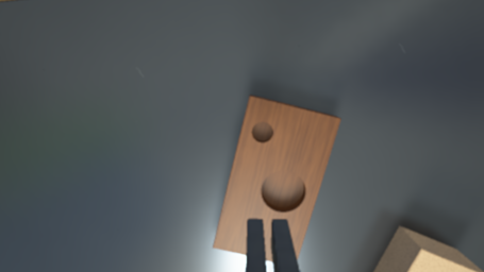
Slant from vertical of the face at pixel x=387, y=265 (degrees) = 0
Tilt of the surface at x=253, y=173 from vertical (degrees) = 90
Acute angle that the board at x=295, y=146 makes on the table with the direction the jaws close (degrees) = 77
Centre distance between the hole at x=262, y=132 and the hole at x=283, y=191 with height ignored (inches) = 2
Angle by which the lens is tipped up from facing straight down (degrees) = 13
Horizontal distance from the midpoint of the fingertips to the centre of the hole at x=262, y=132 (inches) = 2
